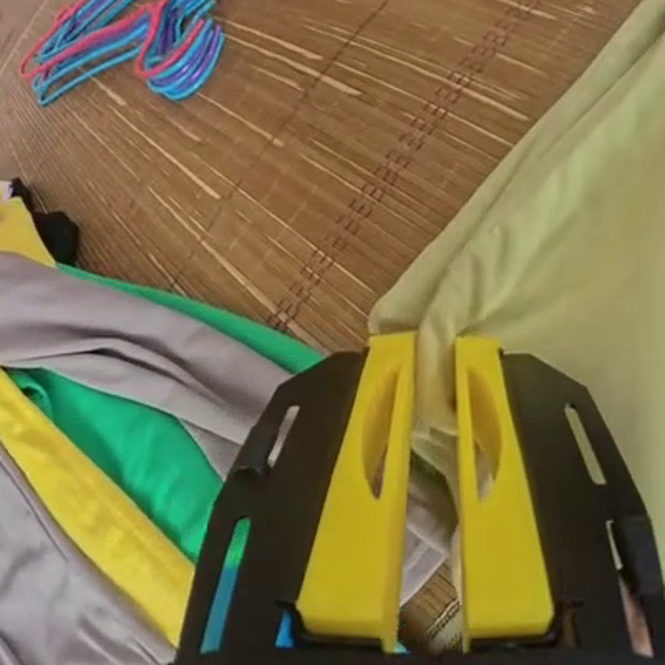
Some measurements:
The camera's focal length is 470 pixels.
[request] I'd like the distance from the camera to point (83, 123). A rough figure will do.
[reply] 44 cm
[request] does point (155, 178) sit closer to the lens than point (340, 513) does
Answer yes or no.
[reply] no
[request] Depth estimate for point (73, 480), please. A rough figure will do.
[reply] 28 cm
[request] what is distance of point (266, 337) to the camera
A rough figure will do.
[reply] 27 cm
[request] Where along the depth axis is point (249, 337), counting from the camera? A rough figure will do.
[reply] 27 cm
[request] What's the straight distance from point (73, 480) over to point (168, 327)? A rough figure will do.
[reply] 12 cm
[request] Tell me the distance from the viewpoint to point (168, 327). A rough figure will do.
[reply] 29 cm
